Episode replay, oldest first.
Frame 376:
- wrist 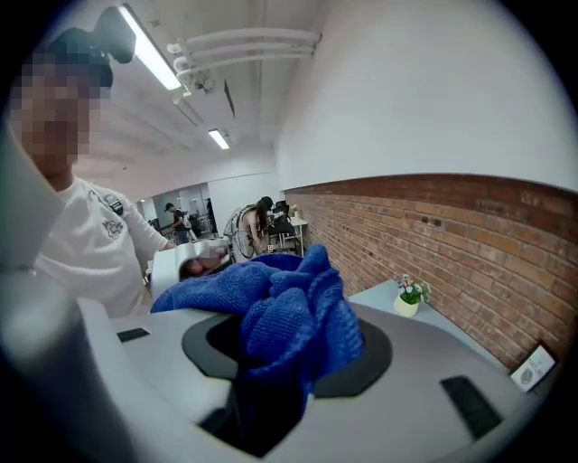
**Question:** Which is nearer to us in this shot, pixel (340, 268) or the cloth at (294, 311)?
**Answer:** the cloth at (294, 311)

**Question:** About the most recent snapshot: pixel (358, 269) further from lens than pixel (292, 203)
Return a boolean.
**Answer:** false

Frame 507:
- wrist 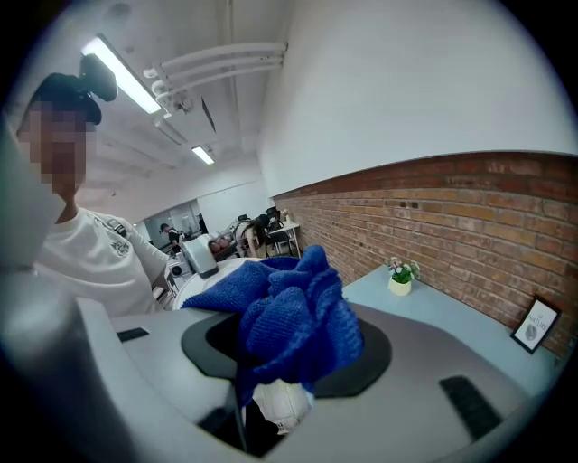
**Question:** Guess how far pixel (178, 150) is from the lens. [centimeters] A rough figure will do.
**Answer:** ~281 centimeters

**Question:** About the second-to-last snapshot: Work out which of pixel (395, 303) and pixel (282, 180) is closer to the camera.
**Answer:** pixel (395, 303)

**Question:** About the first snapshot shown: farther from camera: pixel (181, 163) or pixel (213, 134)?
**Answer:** pixel (181, 163)

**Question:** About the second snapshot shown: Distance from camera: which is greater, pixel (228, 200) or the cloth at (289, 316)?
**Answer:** pixel (228, 200)

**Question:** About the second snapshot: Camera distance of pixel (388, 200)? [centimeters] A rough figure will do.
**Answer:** ~71 centimeters

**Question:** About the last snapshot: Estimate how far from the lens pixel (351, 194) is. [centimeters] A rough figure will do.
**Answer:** ~102 centimeters

